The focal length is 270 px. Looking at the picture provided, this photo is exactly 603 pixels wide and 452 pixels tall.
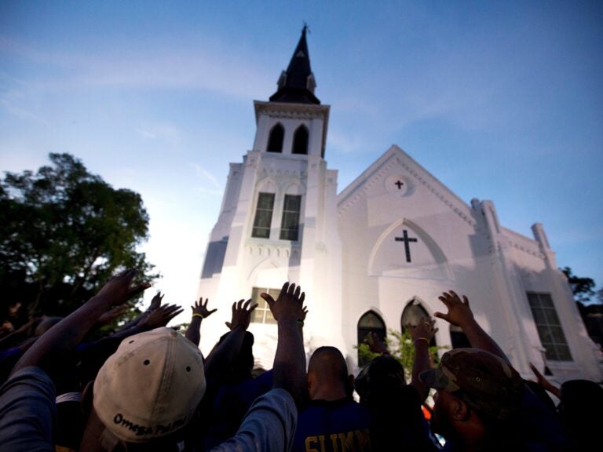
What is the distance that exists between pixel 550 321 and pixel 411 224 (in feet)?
22.2

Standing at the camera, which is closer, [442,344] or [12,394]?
[12,394]

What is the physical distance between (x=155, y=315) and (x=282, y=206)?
33.2 ft

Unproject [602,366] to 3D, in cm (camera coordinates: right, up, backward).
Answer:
(1128, -525, -1011)

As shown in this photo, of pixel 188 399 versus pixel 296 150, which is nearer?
pixel 188 399

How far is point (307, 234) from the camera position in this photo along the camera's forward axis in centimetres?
1109

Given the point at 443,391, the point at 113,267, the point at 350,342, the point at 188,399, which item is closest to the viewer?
the point at 188,399

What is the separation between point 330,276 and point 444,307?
193 inches

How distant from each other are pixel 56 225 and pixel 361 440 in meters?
19.4

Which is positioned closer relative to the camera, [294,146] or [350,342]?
[350,342]

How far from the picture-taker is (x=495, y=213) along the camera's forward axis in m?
13.1

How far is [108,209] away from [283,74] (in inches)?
588

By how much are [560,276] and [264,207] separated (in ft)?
44.2

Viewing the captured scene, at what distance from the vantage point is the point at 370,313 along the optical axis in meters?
11.2

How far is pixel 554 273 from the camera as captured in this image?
12078 mm

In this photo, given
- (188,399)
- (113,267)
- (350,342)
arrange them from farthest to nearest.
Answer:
(113,267) > (350,342) > (188,399)

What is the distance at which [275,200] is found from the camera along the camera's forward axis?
1246 centimetres

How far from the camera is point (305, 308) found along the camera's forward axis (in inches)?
76.8

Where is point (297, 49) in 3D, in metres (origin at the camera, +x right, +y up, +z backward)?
(-0.30, 14.78, -22.64)

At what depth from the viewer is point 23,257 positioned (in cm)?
1372

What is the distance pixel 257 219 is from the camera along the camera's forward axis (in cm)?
1214

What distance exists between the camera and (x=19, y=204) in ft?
44.3

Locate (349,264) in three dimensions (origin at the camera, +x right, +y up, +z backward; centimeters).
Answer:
(213, -172, -1193)
